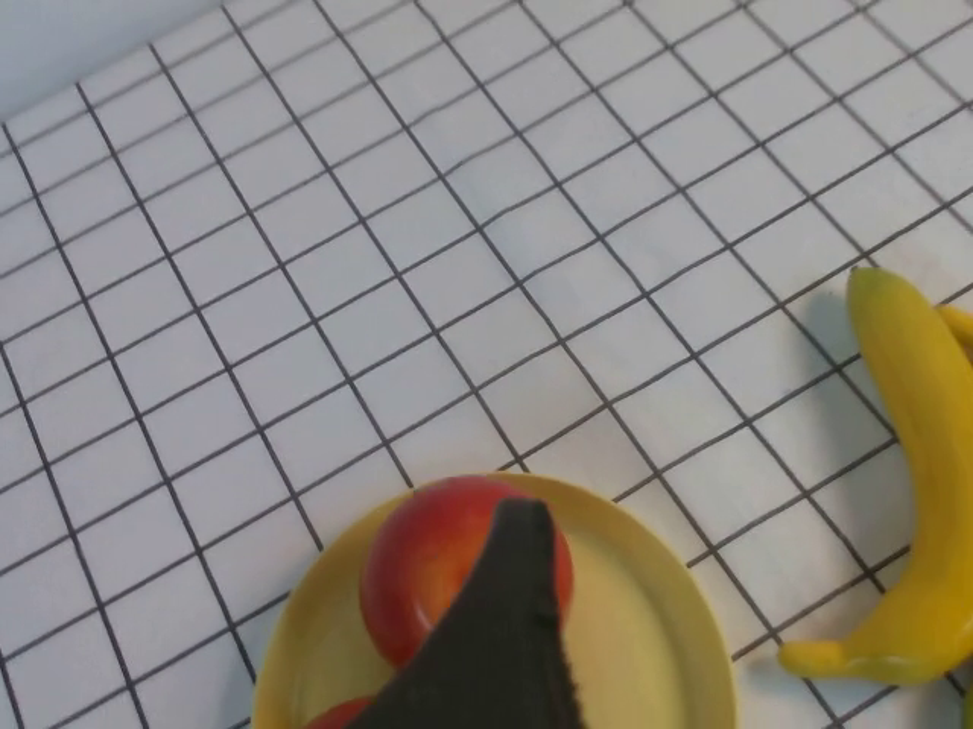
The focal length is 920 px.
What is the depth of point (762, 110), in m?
0.488
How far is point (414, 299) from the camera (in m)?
0.479
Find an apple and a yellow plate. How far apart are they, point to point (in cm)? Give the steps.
Apple: at (432, 549), depth ~ 32.8 cm
Yellow plate: at (652, 640), depth ~ 38.0 cm
Gap across the image ~ 10.0 cm
Depth gap = 38.0 - 32.8 = 5.2 cm
Straight-line distance = sqrt(gap across the image**2 + depth gap**2) = sqrt(10.0**2 + 5.2**2) = 11.3 cm
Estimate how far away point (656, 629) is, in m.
0.382
